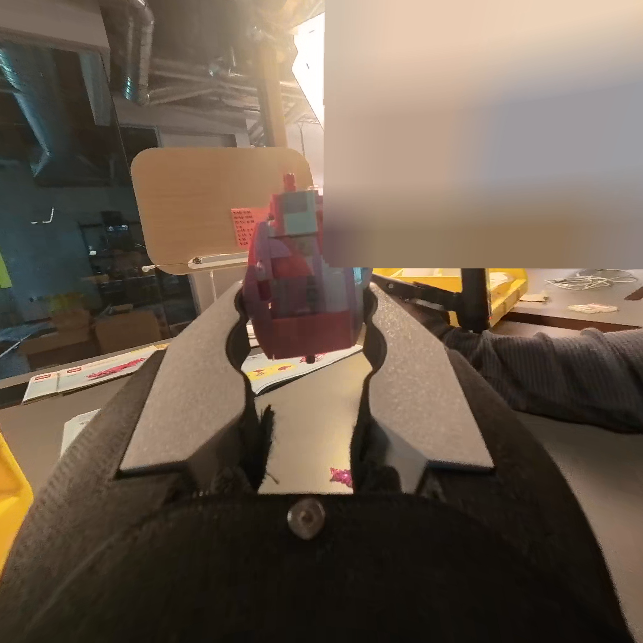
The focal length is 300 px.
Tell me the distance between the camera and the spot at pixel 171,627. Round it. 4 cm
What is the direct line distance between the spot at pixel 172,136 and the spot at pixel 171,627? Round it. 466 cm
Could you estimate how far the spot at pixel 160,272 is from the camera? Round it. 410 cm
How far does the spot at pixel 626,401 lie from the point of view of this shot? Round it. 25 cm
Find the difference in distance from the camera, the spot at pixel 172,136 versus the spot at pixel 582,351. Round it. 333 cm
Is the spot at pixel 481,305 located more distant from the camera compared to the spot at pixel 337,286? yes
